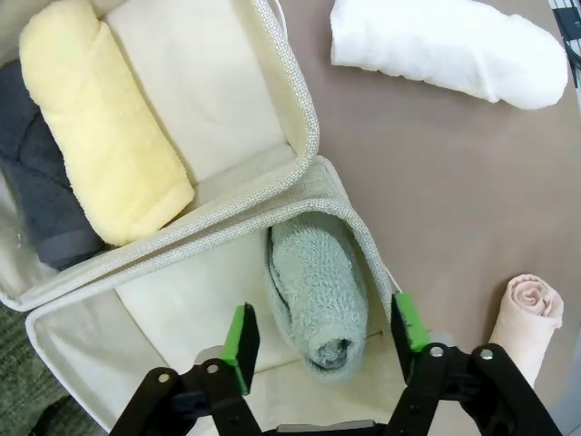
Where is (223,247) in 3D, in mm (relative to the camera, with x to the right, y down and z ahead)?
(-64, 25, 317)

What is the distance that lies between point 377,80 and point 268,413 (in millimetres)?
344

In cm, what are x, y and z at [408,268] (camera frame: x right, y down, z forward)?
(12.4, 4.9, 32.7)

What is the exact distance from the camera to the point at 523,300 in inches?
11.57

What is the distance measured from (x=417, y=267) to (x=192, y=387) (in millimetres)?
287

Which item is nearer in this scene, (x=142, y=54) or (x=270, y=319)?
(x=142, y=54)

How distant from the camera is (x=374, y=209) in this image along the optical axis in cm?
30.7

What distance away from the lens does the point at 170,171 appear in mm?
245

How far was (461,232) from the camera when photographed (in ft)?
1.031

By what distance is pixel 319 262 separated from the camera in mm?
149

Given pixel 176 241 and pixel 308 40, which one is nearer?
pixel 176 241

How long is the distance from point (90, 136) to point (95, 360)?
0.686ft

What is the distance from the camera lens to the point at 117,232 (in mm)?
219

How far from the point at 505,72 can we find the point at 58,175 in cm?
36.2

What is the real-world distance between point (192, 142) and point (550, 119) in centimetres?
38.3

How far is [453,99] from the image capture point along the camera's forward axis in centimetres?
27.2

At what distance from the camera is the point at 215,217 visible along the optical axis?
164 mm

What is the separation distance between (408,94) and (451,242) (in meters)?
0.158

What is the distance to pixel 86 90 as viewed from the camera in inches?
7.80

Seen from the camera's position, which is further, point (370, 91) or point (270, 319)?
point (270, 319)

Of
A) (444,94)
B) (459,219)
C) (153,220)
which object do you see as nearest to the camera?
(153,220)

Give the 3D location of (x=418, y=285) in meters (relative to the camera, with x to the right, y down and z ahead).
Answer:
(0.141, 0.070, 0.334)

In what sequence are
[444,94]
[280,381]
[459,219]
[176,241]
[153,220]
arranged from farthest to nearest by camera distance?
[280,381], [459,219], [444,94], [153,220], [176,241]
